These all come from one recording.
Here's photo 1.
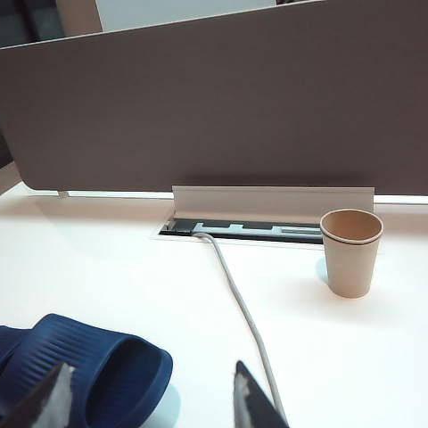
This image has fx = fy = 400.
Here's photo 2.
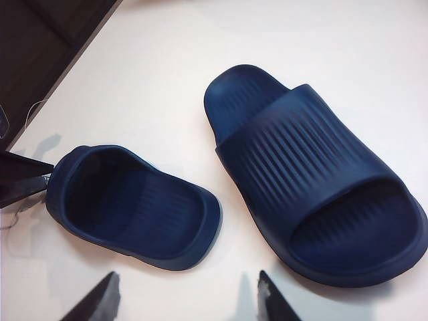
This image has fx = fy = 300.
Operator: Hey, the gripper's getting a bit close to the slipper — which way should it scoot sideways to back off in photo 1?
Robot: Right.
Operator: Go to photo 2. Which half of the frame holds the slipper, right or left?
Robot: Right.
